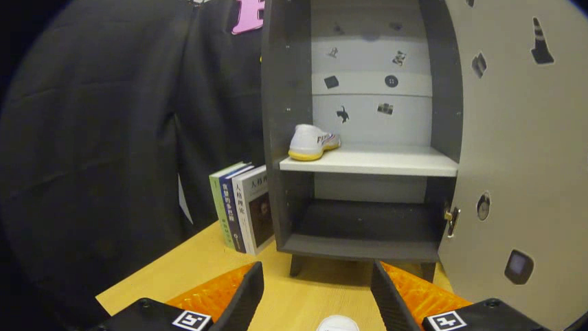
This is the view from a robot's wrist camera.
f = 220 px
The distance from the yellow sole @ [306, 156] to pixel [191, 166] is 0.71 meters.
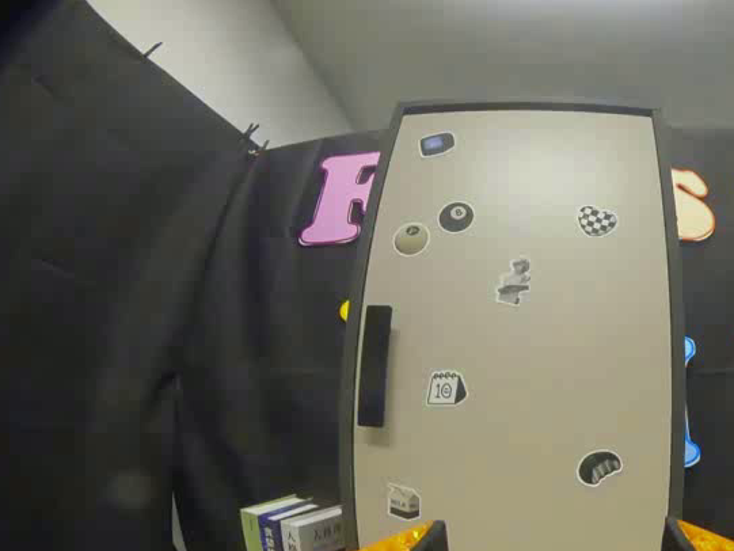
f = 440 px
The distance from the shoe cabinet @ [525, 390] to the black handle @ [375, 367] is 0.16 meters.
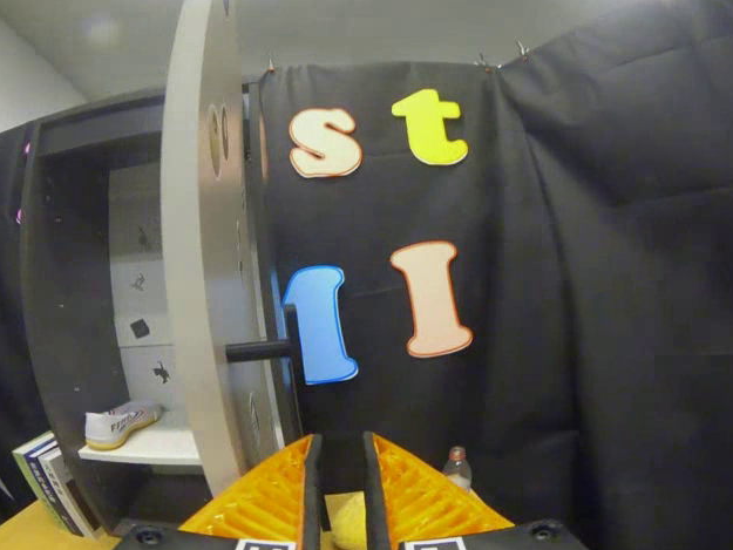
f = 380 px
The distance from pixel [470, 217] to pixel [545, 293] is 0.25 meters.
